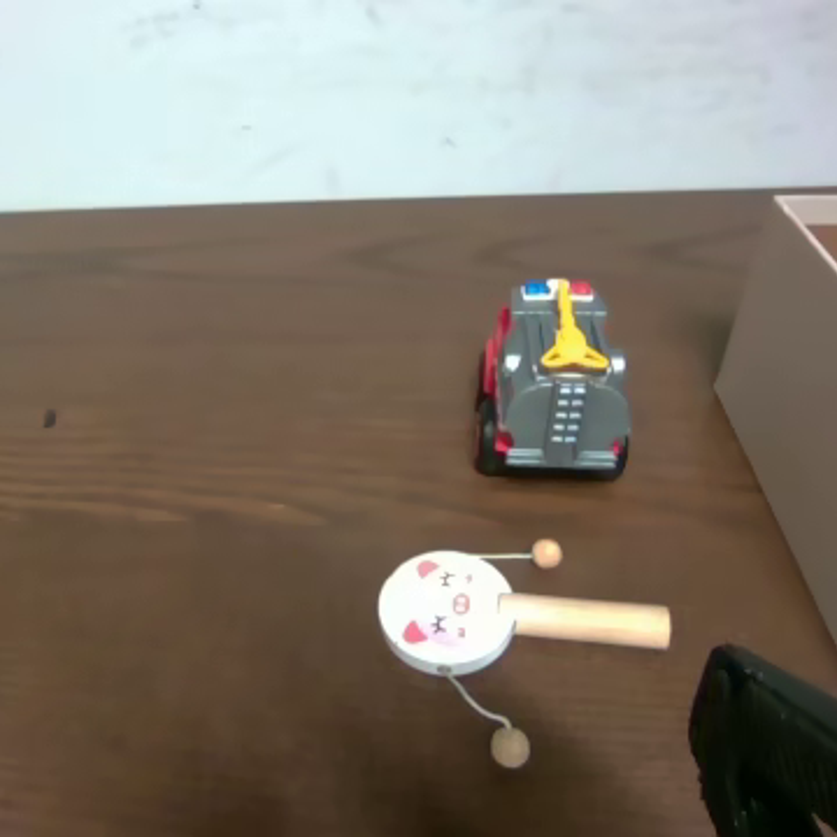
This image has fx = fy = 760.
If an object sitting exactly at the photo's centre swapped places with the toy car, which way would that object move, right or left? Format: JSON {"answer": "right"}
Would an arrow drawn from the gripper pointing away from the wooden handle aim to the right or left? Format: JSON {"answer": "left"}
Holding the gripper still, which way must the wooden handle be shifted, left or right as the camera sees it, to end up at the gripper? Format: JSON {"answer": "left"}
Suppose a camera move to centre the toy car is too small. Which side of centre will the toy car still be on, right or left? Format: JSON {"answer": "right"}
